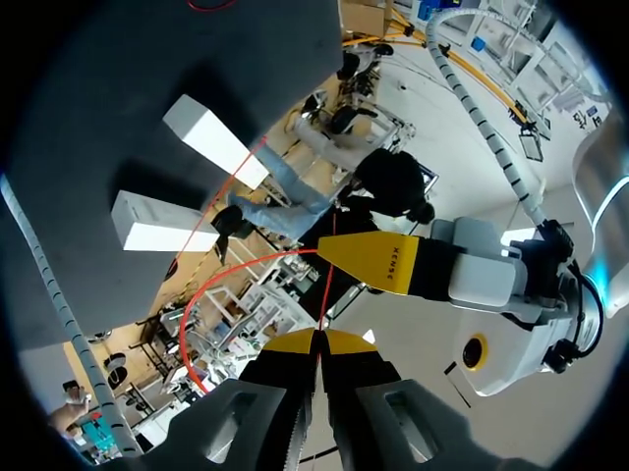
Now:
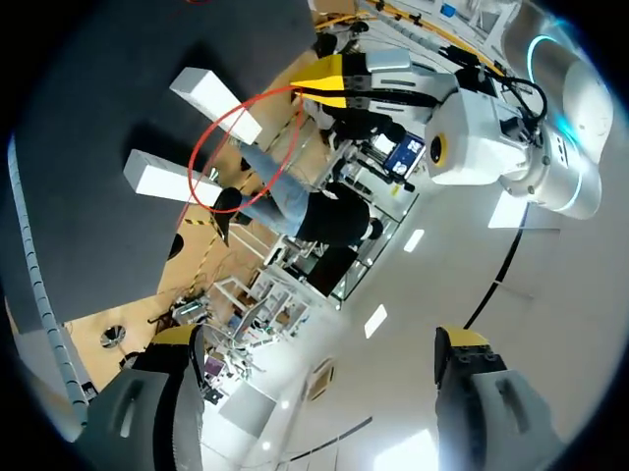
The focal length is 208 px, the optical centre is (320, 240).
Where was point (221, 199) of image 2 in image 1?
[220, 219]
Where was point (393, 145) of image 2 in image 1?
hidden
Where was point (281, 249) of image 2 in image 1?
[276, 270]
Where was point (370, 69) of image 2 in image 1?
[453, 296]
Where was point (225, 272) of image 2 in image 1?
[217, 282]
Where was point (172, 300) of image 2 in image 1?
[161, 305]
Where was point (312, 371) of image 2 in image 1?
hidden
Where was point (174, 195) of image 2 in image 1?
[166, 248]
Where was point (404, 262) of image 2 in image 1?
hidden
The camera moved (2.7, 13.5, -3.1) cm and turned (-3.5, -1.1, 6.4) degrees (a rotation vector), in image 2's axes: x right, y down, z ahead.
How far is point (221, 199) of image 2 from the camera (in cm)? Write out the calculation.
Same point in image 1: (220, 219)
Lens distortion: too large to triangulate
Depth ≈ 140.2 cm
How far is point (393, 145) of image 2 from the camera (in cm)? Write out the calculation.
Same point in image 1: hidden, so can't triangulate
Depth ≈ 228.8 cm
